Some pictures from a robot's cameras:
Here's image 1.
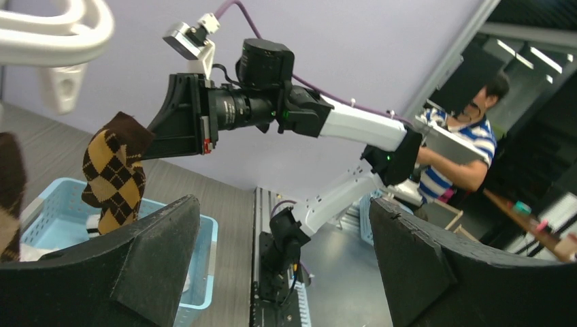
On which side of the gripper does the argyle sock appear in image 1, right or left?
left
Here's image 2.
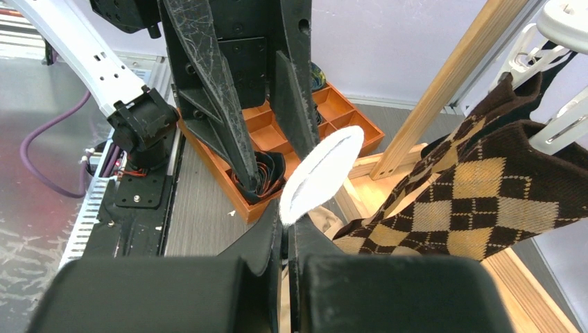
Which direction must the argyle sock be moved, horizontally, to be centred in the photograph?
left
